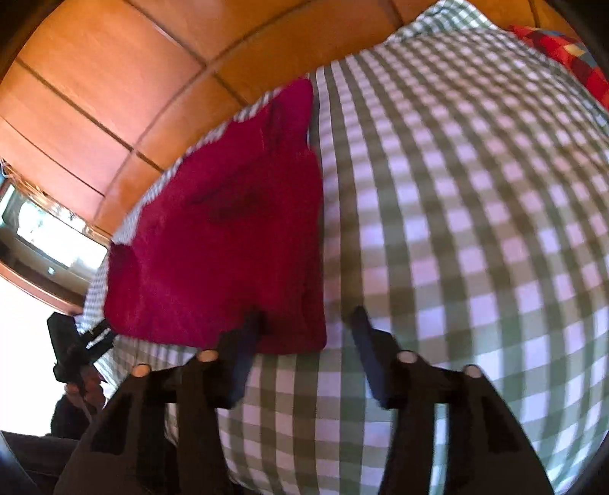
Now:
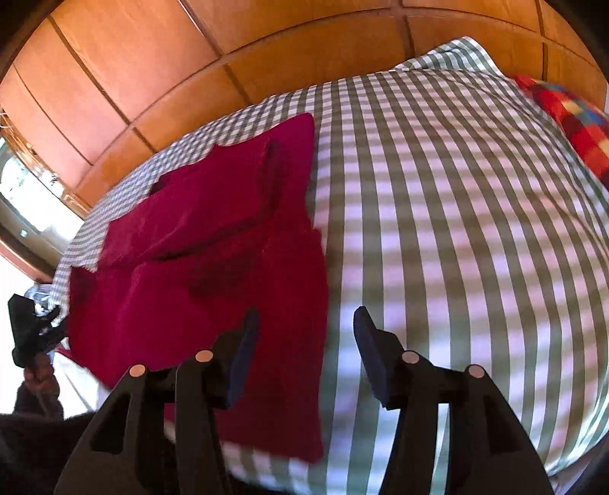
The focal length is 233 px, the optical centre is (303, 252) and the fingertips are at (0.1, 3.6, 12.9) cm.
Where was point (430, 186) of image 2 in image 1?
[452, 156]
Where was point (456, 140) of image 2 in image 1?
[470, 100]
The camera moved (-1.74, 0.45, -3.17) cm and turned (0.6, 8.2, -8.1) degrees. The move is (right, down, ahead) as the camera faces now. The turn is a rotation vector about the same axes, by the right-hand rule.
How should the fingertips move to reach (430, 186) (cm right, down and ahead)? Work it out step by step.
Same point in image 1: (452, 156)
Lens distortion: too large to triangulate
Depth by eye ≈ 19.5 cm
Right of the camera ≈ 12.3 cm
Down from the camera ≈ -6.4 cm
From the fingertips = (right, down, depth) − fingertips = (12.3, -6.4, 19.5) − (0.1, 3.6, 12.9) = (12.2, -10.0, 6.6) cm
Between the fingers? no
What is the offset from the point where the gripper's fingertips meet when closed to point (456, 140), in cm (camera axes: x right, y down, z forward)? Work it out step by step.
Same point in image 1: (470, 100)
Lens distortion: too large to triangulate
Depth by eye ≈ 21.1 cm
Right of the camera ≈ 18.5 cm
Down from the camera ≈ -13.5 cm
From the fingertips = (right, down, depth) − fingertips = (18.5, -13.5, 21.1) − (0.1, 3.6, 12.9) = (18.4, -17.1, 8.2) cm
Between the fingers? no
